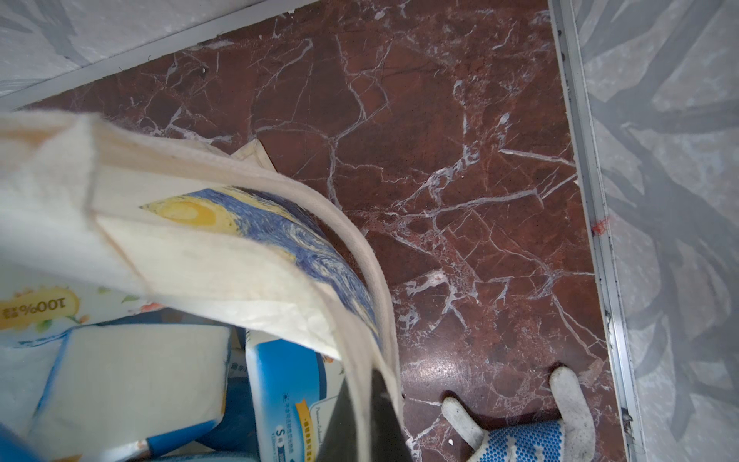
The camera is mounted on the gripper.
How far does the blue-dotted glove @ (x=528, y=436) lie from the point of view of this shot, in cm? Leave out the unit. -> 30.6
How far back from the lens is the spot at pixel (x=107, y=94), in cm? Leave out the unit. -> 33.6
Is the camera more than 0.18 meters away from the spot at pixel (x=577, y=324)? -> yes
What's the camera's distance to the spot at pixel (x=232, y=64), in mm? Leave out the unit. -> 317
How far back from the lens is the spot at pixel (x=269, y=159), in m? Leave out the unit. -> 0.323
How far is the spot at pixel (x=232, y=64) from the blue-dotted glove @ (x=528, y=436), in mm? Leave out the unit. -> 548
